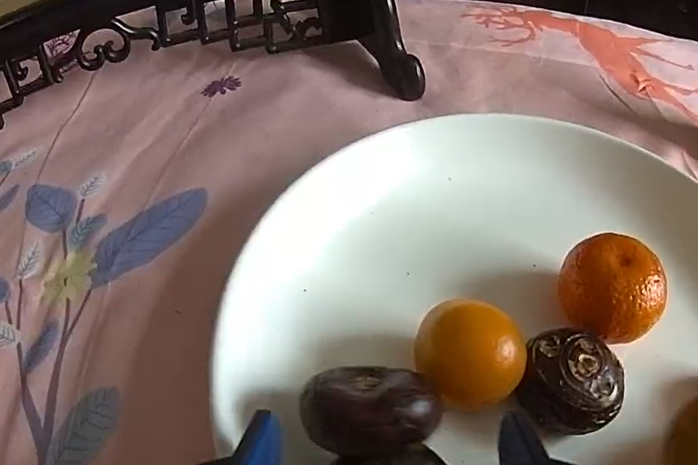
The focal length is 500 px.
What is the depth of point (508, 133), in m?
0.234
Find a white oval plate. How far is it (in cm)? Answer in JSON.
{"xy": [421, 213], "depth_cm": 22.0}
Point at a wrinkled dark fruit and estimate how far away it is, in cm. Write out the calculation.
Pixel: (357, 412)
Edge pixels: (300, 411), (441, 411)
Size in pixels = 441 - 300 = 141 px
Actual size ≈ 4.1 cm
Depth = focal length · actual size / size in pixels = 500 · 4.1 / 141 = 14.5 cm
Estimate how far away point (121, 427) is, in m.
0.160
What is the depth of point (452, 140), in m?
0.228
